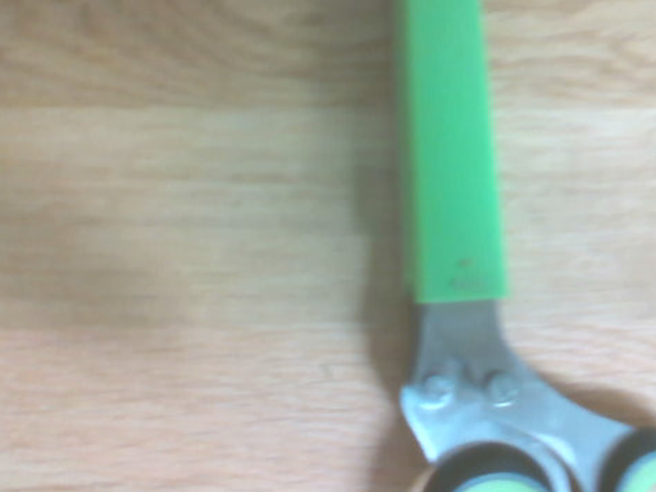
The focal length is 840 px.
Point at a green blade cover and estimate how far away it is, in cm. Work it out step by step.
Position in the image: (451, 196)
Opposite edges: (399, 80), (486, 76)
Span in pixels = √((486 - 399)² + (80 - 76)²) = 87 px
Physical span ≈ 1.8 cm
Distance = focal length · physical span / span in pixels = 840 · 1.8 / 87 = 17.4 cm
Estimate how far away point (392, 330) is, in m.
0.191
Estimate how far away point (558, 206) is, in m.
0.192
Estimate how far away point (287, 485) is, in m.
0.191
